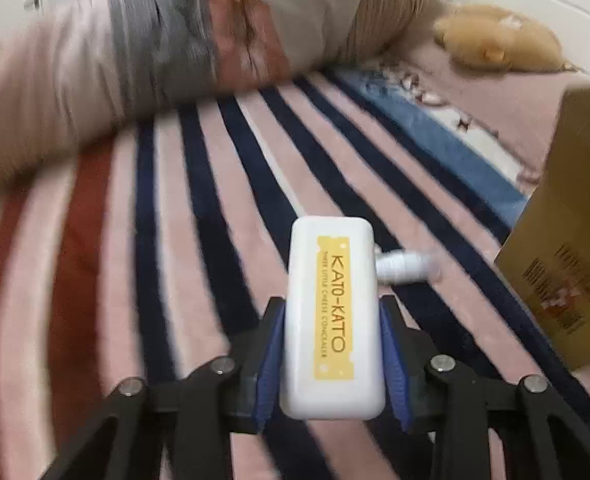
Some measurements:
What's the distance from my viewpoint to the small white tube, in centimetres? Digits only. 23.2
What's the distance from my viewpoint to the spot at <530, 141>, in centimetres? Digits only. 32.1
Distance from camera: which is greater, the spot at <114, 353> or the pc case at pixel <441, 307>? No pc case visible
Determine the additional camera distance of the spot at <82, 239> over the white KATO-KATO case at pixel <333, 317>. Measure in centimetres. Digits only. 19.2
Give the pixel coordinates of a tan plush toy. <498, 38>
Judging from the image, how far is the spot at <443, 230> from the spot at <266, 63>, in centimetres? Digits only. 38.6
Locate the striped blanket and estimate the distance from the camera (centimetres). <189, 245>, 29.0 centimeters
